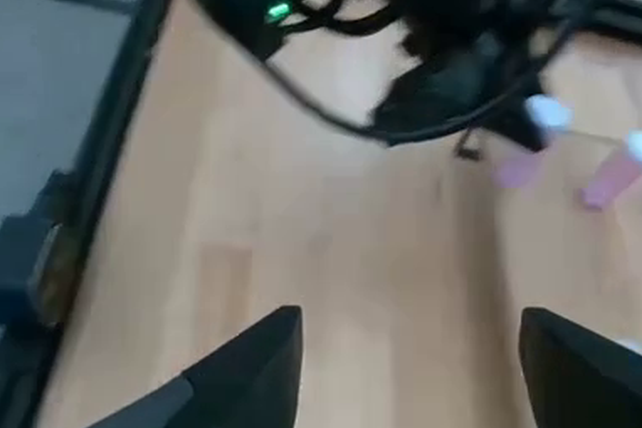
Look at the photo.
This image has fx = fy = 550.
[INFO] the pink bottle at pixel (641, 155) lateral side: Right
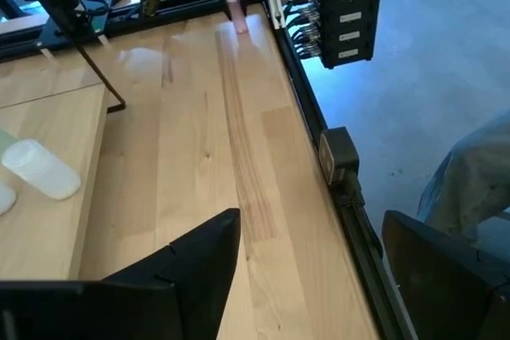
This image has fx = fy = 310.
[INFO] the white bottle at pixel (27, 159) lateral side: Left
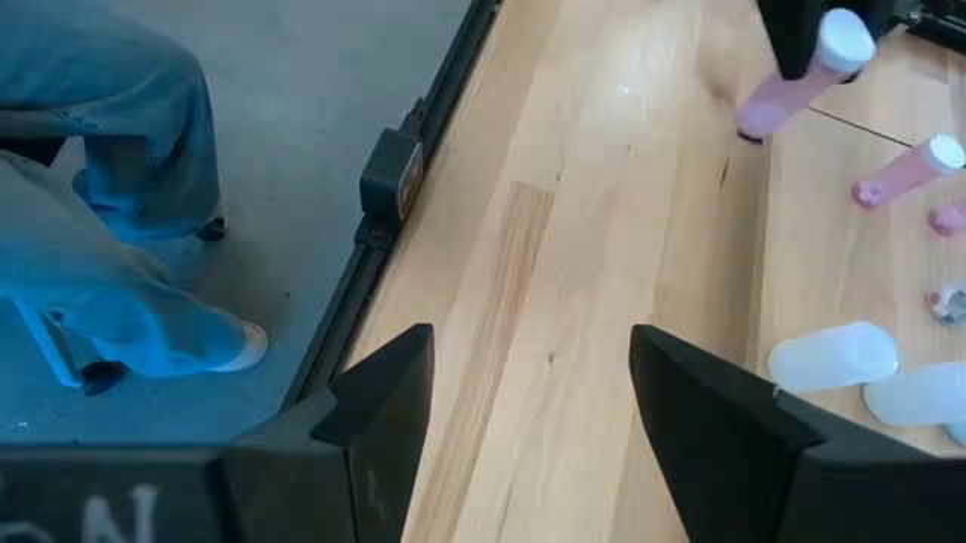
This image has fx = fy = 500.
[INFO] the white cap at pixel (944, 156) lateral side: Right
